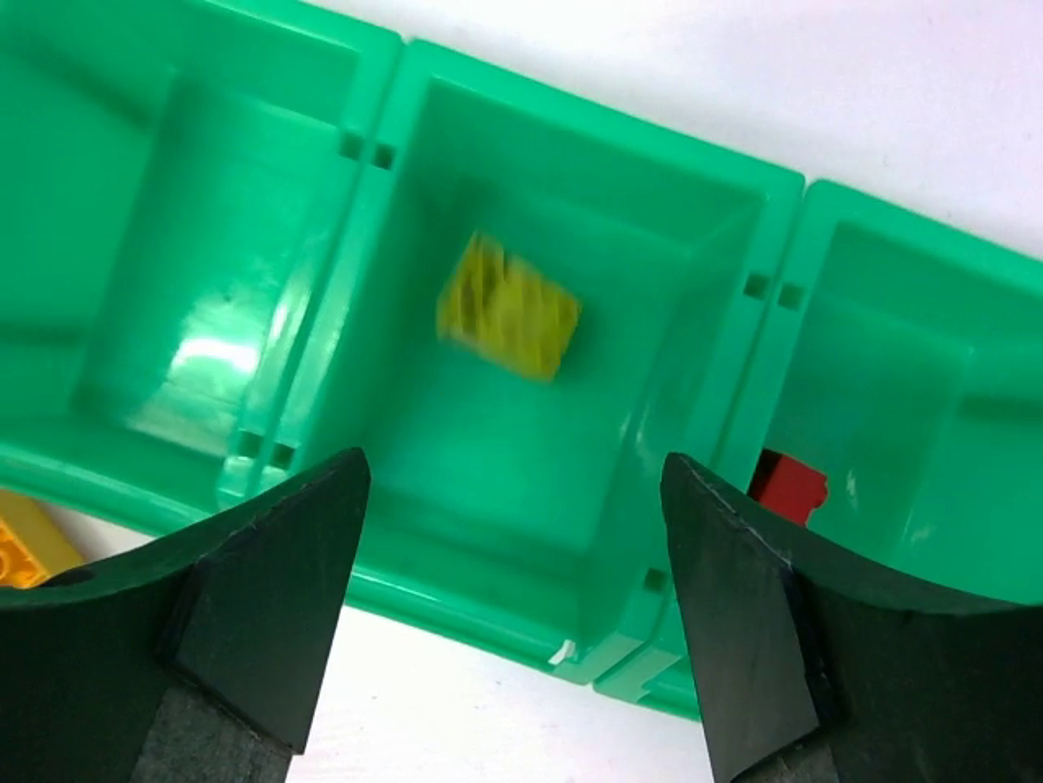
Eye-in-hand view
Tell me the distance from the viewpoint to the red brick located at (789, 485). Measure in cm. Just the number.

22.4

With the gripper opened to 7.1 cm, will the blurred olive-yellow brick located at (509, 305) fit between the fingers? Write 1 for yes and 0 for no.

1

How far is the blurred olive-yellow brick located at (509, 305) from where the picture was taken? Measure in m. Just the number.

0.228

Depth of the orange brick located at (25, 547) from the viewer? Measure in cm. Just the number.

23.5

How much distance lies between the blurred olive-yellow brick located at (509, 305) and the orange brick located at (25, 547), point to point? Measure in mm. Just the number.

201

